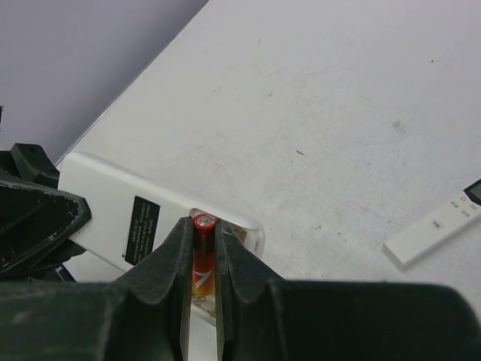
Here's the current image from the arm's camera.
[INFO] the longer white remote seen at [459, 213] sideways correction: Right 25.6cm.
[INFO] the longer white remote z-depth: 33.3cm.
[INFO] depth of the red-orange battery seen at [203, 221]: 14.2cm.
